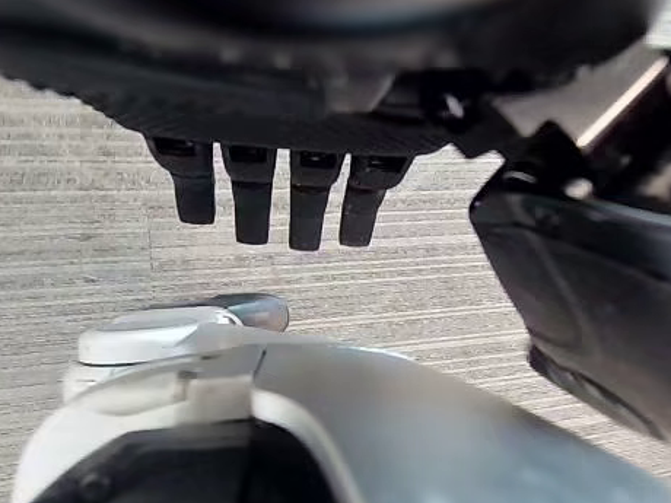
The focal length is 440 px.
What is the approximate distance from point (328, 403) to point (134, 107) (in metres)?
0.05

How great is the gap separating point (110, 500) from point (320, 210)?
10.0 cm

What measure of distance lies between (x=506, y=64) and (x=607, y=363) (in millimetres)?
65

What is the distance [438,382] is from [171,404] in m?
0.06

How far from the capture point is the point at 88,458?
84mm

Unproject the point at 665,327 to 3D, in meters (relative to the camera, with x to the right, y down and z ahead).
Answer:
(0.040, 0.009, 0.054)

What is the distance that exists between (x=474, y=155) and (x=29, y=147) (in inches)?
24.24

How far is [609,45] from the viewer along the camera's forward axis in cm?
6.8

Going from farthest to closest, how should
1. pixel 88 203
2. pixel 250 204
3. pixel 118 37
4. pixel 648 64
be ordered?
pixel 88 203 > pixel 250 204 > pixel 648 64 > pixel 118 37

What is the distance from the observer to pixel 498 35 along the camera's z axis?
0.06 metres

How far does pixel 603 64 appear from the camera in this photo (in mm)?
70

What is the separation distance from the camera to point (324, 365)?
0.08 meters

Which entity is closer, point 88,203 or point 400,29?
point 400,29

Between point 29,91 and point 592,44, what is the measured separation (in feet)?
2.11

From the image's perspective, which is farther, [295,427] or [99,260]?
[99,260]

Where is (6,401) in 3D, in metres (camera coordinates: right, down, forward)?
(-0.398, 0.182, 0.523)

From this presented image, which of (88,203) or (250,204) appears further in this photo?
(88,203)

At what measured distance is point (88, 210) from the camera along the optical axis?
549 mm

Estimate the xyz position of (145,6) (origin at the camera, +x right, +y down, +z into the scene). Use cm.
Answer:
(-2.1, -2.7, 4.8)

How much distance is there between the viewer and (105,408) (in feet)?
0.33

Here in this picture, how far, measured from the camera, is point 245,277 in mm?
602

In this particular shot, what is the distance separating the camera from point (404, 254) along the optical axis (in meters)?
0.68

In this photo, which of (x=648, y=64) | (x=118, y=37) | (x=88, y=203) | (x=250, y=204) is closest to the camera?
(x=118, y=37)
